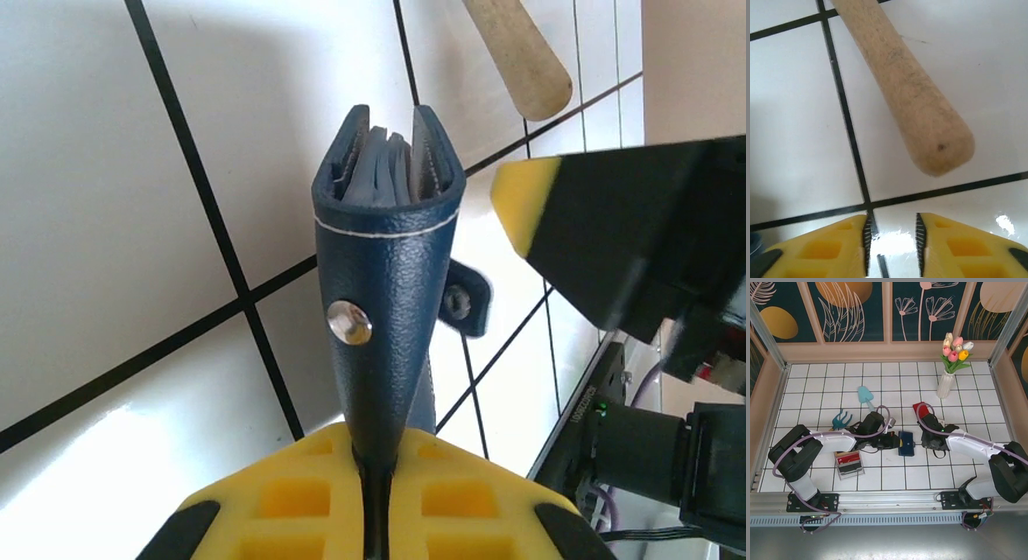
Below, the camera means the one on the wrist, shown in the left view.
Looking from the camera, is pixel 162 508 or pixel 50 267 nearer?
pixel 50 267

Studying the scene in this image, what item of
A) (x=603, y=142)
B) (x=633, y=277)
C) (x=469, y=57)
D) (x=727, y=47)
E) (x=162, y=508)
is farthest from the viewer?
(x=727, y=47)

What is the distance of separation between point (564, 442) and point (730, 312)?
23.9cm

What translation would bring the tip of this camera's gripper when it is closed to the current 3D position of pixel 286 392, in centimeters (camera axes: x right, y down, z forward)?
(-2.8, 0.0, 4.8)

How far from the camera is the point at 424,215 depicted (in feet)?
0.173

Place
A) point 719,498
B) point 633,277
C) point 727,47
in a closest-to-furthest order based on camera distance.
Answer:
point 633,277 < point 719,498 < point 727,47

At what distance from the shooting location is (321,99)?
0.145 metres

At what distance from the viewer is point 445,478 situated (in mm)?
70

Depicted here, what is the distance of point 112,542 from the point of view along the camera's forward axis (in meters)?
0.106

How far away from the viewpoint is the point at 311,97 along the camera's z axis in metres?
0.142

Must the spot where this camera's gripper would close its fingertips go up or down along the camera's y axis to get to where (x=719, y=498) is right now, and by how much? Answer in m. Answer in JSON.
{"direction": "down", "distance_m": 0.098}

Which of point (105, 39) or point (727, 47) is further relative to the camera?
point (727, 47)

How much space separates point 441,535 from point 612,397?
16.25 inches

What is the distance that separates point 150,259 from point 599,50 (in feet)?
1.224

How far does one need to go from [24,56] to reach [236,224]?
0.181 feet

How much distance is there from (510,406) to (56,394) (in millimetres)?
234

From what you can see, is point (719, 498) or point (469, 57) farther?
point (719, 498)

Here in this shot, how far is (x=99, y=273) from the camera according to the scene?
0.100 metres

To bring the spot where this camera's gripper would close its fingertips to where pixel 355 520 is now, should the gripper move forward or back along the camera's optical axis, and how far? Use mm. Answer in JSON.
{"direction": "back", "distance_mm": 34}

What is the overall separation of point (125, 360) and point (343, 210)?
0.261 ft

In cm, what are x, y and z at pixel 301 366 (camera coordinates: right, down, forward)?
(-2.2, 2.6, 14.6)

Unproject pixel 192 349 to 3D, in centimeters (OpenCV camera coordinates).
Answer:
(-4.6, 1.7, 11.8)

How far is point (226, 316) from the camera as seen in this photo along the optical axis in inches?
4.92

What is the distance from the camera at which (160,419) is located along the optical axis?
0.372 ft

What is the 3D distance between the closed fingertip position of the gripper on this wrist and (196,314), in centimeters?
5.8

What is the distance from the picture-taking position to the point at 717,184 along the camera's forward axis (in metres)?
0.124

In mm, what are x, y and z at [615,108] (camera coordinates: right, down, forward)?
(208, -148, 390)
